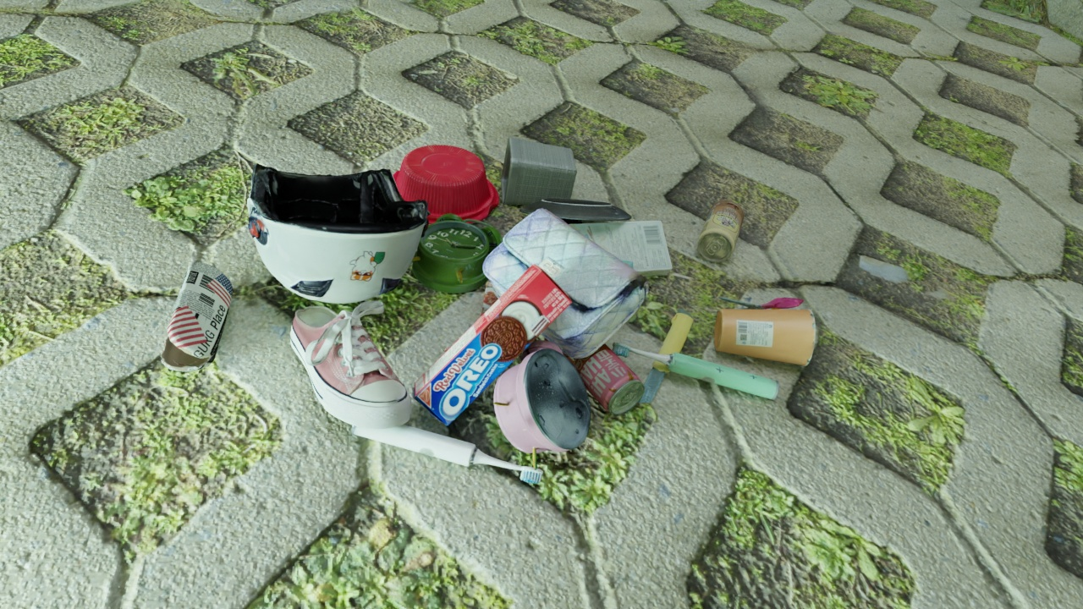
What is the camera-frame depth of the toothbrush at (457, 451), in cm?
87.3
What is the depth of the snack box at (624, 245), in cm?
118.7
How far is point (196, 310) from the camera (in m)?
0.922
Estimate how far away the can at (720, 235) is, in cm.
127.3
